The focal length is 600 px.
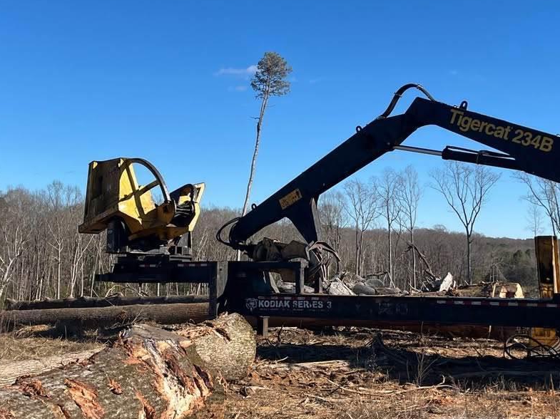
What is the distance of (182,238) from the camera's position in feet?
36.3

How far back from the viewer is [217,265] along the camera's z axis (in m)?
9.66

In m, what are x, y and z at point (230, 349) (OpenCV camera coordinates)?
(-0.60, 1.67, 7.12)

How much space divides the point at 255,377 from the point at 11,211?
159 ft

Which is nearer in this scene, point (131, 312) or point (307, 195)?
point (307, 195)

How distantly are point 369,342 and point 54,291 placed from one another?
3893 cm

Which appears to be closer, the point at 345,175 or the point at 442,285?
the point at 345,175

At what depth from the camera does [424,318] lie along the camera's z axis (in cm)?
833

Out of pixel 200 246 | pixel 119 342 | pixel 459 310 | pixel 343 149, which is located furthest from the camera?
pixel 200 246

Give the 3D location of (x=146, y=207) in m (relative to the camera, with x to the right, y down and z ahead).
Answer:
(-2.39, -0.04, 10.62)

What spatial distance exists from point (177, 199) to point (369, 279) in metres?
7.68

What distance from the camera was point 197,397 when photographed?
18.9ft

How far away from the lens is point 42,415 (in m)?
4.00

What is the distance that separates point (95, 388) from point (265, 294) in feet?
16.7

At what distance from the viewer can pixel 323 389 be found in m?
6.93

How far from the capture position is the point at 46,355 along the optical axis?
376 inches

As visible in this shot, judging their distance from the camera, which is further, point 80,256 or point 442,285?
point 80,256

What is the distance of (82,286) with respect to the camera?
40700mm

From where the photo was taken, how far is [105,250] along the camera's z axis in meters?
10.4

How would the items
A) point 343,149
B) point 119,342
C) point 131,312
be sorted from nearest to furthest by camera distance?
point 119,342
point 343,149
point 131,312

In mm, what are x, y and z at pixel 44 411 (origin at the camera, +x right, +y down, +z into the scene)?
(-1598, 1373, 4034)

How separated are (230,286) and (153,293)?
25.3m

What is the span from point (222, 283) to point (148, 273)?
1719 mm
